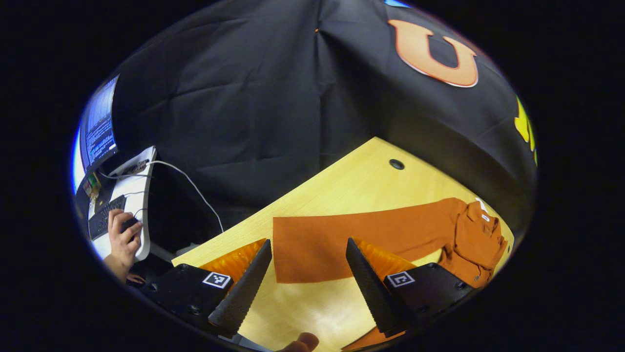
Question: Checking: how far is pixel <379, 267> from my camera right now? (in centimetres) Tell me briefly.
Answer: Roughly 8.7 cm.

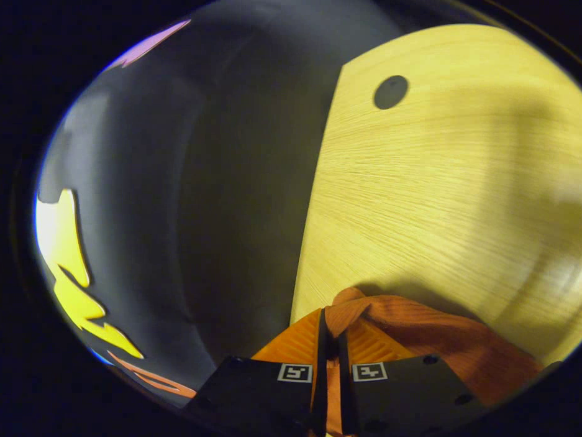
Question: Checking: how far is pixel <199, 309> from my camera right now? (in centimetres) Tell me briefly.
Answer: Roughly 25.1 cm.

